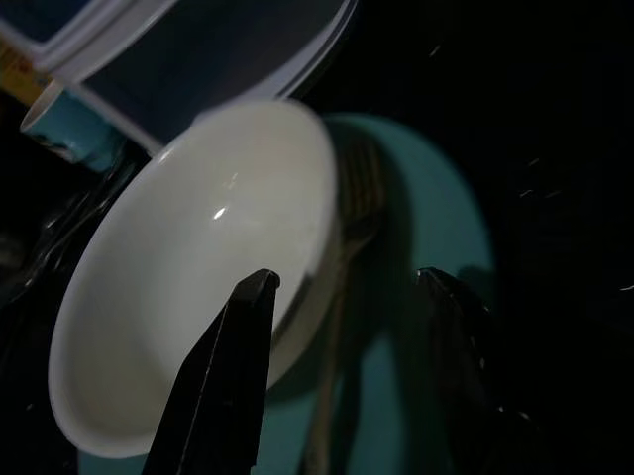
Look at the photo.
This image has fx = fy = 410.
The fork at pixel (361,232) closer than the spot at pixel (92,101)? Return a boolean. True
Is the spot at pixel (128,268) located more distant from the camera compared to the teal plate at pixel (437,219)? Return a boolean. True
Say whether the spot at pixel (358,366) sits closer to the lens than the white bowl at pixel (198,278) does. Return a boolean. True
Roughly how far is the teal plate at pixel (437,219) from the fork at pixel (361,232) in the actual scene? 3.0 cm or so.
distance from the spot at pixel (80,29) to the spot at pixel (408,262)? Around 21.2 cm, point to point.
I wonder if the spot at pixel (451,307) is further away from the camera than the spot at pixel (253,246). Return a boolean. False
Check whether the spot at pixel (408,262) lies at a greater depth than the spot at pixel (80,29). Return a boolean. False
